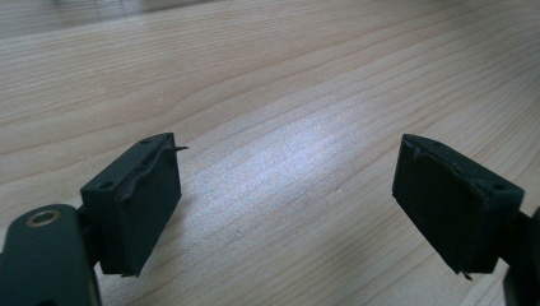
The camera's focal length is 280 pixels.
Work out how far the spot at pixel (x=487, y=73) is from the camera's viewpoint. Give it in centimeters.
Roughly 19 cm.
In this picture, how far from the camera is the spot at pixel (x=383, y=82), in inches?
Roughly 7 in.
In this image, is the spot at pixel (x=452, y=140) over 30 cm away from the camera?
No.
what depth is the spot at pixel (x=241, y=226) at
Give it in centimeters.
Roughly 11 cm.
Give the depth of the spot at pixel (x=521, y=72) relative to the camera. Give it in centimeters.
Roughly 20 cm.
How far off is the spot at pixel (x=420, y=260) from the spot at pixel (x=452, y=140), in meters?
Roughly 0.08 m.
